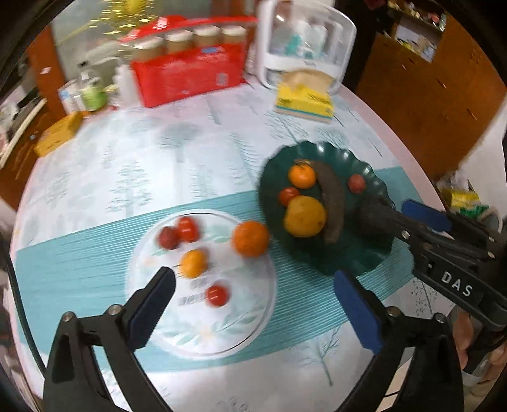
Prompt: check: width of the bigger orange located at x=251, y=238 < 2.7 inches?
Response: yes

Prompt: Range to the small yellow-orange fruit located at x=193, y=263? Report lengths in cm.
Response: 21.3 centimetres

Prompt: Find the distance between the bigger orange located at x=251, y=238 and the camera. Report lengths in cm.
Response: 22.4 centimetres

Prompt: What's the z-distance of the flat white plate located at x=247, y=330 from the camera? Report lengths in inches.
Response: 8.1 inches

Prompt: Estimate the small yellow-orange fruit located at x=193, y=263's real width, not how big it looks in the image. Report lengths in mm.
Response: 34 millimetres

